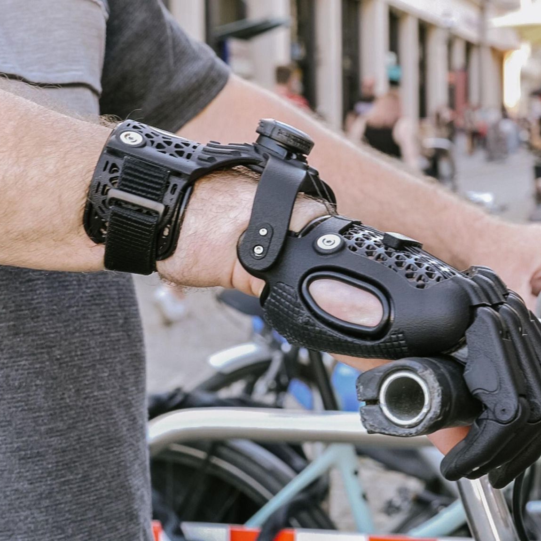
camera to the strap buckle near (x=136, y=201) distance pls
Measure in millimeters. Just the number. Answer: 685
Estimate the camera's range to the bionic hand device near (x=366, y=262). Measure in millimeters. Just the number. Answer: 660
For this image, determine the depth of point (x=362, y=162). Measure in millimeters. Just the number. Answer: 1032
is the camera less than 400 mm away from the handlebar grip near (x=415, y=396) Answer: no
